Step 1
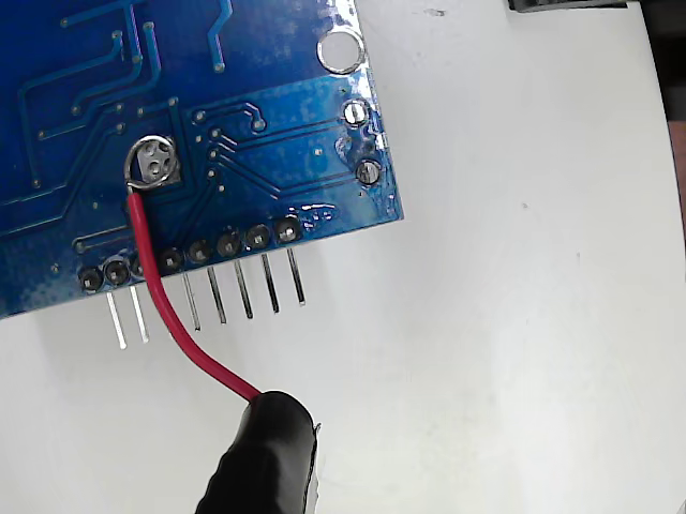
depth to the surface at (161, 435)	21 cm
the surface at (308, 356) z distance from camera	22 cm
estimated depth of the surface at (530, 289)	22 cm
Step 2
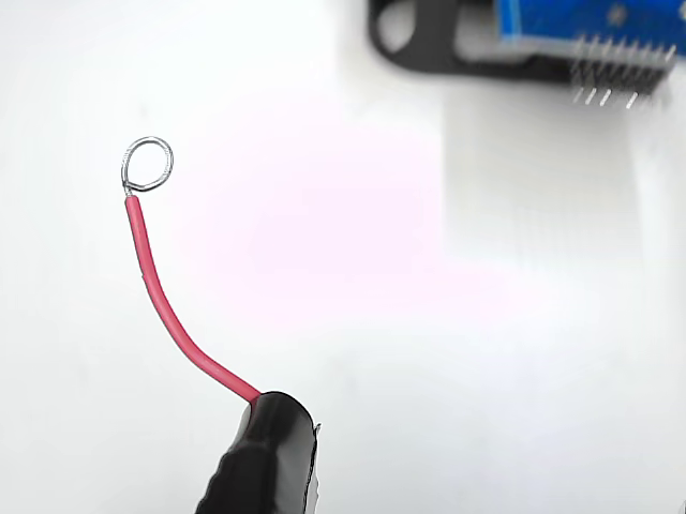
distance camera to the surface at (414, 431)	26 cm
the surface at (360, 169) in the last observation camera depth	32 cm
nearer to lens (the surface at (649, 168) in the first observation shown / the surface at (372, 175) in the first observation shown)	the surface at (372, 175) in the first observation shown
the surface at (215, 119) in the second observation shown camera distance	33 cm
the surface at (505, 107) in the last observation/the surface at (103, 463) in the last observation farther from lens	the surface at (505, 107) in the last observation
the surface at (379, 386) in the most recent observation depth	27 cm
